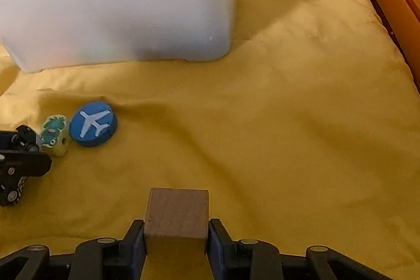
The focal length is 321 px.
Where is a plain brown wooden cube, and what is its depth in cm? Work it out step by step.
Position in the image: (177, 213)
Endpoints: (173, 264), (178, 189)
Size in pixels = √((178 − 173)² + (264 − 189)²) = 75 px
Actual size ≈ 3.3 cm
Distance = focal length × actual size ÷ size in pixels = 321 × 3.3 ÷ 75 = 14.1 cm
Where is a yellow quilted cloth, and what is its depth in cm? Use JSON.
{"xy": [287, 131], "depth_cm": 20.3}
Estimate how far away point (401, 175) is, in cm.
16.3
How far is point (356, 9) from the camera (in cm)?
25.5
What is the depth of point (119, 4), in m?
0.230
